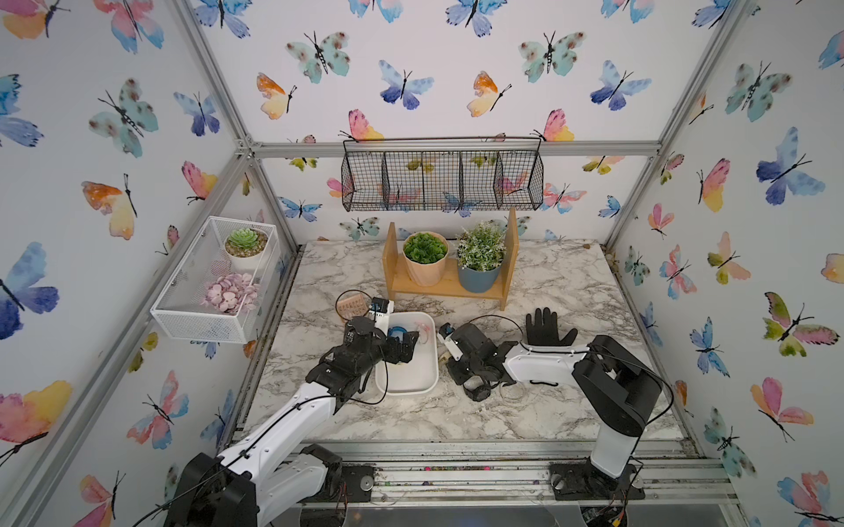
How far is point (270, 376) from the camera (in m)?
0.919
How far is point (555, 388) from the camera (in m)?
0.893
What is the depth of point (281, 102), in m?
0.871
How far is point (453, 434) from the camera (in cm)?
82.6
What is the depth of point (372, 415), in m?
0.855
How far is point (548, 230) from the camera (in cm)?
124.1
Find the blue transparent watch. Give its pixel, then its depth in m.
(394, 331), 0.992 m
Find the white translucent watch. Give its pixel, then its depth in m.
(511, 393), 0.890 m
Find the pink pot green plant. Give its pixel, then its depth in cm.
(425, 253), 94.6 cm
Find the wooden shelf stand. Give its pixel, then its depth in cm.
(397, 284), 102.4 cm
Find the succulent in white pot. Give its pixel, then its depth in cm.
(245, 246), 72.2 cm
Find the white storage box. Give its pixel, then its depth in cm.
(419, 376), 94.2 cm
